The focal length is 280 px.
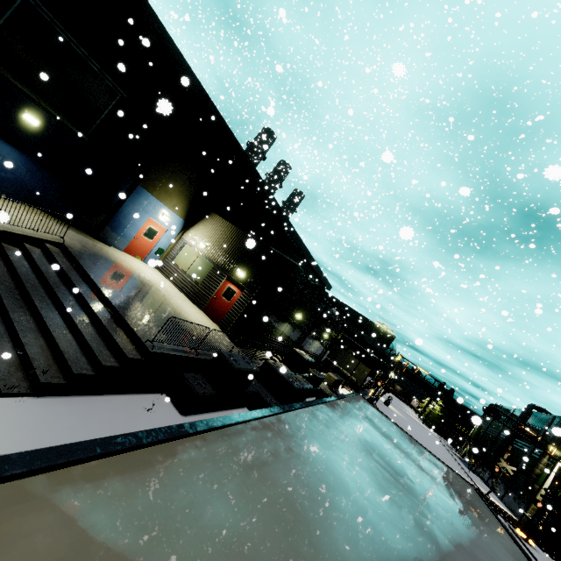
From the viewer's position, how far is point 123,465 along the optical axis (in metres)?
0.88

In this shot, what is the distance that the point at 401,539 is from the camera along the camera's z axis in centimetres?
165

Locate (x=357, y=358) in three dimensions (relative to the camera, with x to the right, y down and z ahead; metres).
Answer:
(12.93, 13.22, 47.28)

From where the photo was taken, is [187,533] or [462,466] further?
[462,466]

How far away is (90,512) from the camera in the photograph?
70cm

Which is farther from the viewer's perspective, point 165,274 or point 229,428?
point 165,274

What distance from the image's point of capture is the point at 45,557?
1.88ft

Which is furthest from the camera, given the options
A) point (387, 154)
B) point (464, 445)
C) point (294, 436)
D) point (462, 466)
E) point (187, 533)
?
point (464, 445)

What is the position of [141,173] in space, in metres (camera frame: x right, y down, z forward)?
(-7.19, -5.56, 14.52)

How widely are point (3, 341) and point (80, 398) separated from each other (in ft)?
6.77

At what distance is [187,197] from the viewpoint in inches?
670

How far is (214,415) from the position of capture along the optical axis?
31.1 ft

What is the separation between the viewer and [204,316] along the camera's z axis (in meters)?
14.8

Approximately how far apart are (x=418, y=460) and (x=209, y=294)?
13075 millimetres

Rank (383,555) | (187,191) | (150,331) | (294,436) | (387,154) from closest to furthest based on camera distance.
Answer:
(383,555) < (294,436) < (387,154) < (150,331) < (187,191)

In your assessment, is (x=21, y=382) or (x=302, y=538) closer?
(x=302, y=538)

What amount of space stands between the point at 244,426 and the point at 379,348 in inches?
1930

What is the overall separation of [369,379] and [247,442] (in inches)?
2251

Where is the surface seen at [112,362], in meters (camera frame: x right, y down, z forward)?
(-4.06, 1.98, 6.78)

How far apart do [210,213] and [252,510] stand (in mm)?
17905

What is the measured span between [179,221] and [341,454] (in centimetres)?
1740

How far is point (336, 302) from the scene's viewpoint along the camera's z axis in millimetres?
51469

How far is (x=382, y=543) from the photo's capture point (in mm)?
1476
